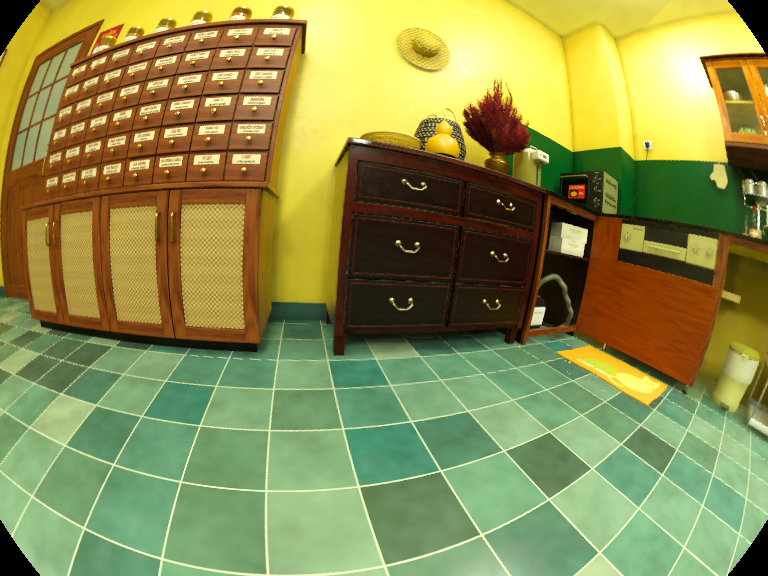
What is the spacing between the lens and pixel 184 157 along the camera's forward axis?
81.6 centimetres

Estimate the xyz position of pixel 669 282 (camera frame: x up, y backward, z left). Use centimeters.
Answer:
(2.9, -85.2, -150.9)

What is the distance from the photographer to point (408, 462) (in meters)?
0.559

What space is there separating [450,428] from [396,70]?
69.18 inches

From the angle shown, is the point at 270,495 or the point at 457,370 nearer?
the point at 270,495

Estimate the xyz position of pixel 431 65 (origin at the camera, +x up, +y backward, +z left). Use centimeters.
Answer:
(135.8, -123.9, -29.0)

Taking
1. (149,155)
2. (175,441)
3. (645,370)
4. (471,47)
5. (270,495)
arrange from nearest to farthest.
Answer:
1. (270,495)
2. (175,441)
3. (149,155)
4. (645,370)
5. (471,47)

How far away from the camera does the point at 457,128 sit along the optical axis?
1.134m

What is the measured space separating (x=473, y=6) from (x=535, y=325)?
2408mm

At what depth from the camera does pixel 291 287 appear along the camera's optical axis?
54.00 inches

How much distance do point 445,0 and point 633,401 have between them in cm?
268.0

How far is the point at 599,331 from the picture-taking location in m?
1.309

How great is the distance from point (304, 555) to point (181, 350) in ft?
3.071

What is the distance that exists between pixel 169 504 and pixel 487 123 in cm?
173.5

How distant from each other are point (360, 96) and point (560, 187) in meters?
1.542

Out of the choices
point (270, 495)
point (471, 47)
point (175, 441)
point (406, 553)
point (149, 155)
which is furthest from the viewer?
point (471, 47)

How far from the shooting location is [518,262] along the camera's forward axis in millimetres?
1210

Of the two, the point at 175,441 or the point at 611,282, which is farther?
the point at 611,282

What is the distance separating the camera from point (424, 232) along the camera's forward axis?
1.035m

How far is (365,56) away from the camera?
3.765ft

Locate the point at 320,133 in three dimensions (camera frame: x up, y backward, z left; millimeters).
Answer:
(800, -1216, 329)

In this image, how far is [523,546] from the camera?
30.0 centimetres
